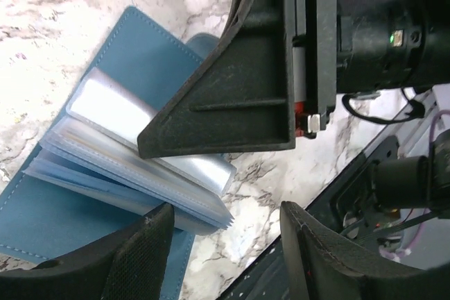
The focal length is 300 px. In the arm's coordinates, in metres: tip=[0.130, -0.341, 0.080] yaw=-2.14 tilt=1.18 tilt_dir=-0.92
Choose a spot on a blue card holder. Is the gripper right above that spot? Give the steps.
Blue card holder: pixel (43, 220)
Where the gripper would land: (201, 209)
Error right in the picture: about -0.069 m
Error up in the picture: about -0.005 m
Picture right, in the arm's axes = (cos(yaw), sin(yaw)) = (cos(-2.14), sin(-2.14)) = (-0.539, -0.842)
Picture up, in the arm's axes = (-sin(yaw), cos(yaw)) = (0.842, -0.539)
Move = error right * picture right + error up * picture up = -0.069 * (-0.539, -0.842) + (-0.005) * (0.842, -0.539) = (0.033, 0.061) m
Target = tip + move = (0.130, -0.341) + (0.033, 0.061) = (0.163, -0.280) m
Length of the move = sqrt(0.033^2 + 0.061^2) = 0.069 m
Lined up (within 0.02 m)? 0.069 >= 0.02, so no
